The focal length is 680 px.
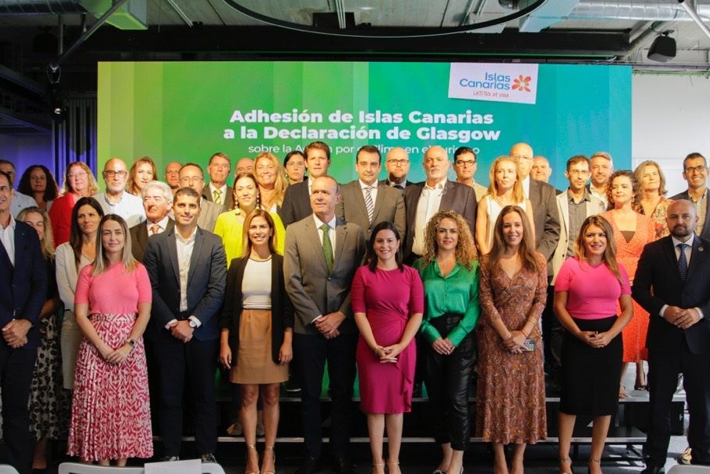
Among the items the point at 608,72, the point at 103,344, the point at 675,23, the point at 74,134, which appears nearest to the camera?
the point at 103,344

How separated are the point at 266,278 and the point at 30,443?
177 centimetres

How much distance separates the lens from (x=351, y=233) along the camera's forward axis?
4.41m

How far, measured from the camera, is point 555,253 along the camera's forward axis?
5280 mm

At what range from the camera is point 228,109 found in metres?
7.40

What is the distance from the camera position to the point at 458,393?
4105 mm

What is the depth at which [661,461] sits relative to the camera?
4.18m

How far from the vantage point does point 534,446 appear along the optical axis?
495 centimetres

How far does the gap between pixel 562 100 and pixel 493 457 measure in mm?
4181

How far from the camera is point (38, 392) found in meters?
4.50

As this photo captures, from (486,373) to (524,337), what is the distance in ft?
1.13

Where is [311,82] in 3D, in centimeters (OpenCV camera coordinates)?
(-46, -165, 736)

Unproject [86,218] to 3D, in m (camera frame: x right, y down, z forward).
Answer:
(-1.69, -0.11, 4.39)

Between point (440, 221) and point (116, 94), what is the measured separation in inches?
185

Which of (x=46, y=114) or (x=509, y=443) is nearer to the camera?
(x=509, y=443)

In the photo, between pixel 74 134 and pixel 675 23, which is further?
pixel 74 134

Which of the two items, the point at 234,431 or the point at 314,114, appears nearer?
the point at 234,431

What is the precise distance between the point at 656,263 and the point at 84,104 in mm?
8751

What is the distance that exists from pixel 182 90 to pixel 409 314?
4.42 metres

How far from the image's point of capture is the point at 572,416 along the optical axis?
423 cm

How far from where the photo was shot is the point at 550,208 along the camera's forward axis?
523 cm

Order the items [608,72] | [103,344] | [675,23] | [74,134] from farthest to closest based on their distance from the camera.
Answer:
1. [74,134]
2. [675,23]
3. [608,72]
4. [103,344]

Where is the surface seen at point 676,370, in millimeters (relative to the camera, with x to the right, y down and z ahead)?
(2006, 834, 4114)
